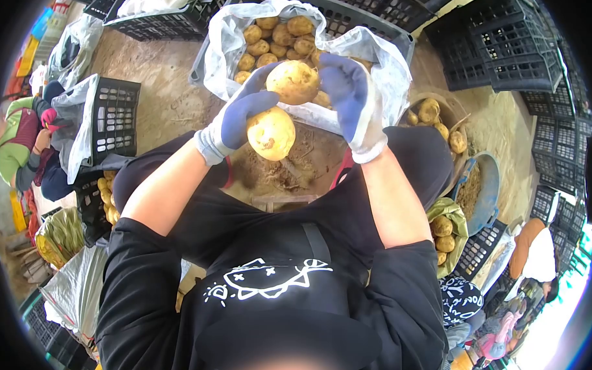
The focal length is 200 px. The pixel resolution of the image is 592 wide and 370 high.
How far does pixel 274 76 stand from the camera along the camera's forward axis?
0.224 m

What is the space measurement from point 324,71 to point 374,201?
214mm

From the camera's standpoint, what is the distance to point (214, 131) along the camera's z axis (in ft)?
0.822

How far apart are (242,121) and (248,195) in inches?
21.01

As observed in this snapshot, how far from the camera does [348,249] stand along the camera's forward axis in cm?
41.0

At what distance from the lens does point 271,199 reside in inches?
28.79

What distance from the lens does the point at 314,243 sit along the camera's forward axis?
367 millimetres

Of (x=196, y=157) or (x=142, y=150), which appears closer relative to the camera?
(x=196, y=157)

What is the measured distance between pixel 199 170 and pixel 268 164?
44.9 cm

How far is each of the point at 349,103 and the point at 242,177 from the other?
1.903 ft

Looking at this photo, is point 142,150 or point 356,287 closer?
point 356,287

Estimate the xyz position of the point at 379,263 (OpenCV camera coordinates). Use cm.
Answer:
(14.2, 13.4, 30.2)

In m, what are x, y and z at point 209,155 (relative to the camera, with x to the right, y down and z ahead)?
(-0.125, -0.042, 0.268)

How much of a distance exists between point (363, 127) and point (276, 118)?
10.9 centimetres

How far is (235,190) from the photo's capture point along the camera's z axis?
744mm

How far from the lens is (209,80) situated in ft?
1.220

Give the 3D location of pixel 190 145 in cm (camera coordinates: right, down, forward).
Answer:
(-15.1, -5.6, 25.4)

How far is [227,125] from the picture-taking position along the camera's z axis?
237 mm

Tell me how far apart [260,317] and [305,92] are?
27.8cm

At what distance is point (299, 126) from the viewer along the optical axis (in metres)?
0.681
